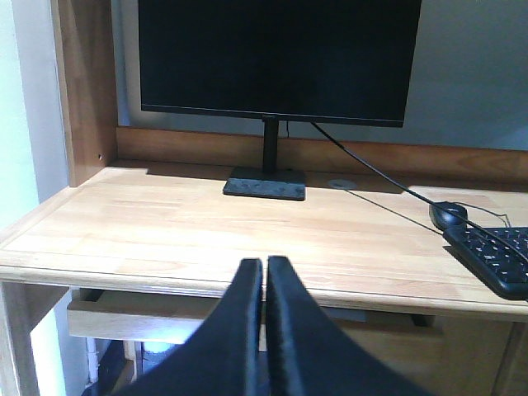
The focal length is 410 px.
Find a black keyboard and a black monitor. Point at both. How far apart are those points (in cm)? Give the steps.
Black keyboard: at (495, 257), depth: about 61.4 cm
Black monitor: at (275, 58), depth: about 83.1 cm
Gap in the image plane: about 49.0 cm
Depth gap = 83.1 - 61.4 = 21.7 cm
Total distance = sqrt(gap in the image plane^2 + depth gap^2) = sqrt(49.0^2 + 21.7^2) = 53.6 cm
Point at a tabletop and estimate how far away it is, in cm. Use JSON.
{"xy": [165, 223], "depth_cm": 70.3}
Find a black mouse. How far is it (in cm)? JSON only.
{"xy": [448, 214], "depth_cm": 76.0}
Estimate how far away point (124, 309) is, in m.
0.582
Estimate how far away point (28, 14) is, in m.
0.735
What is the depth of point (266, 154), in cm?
96.1
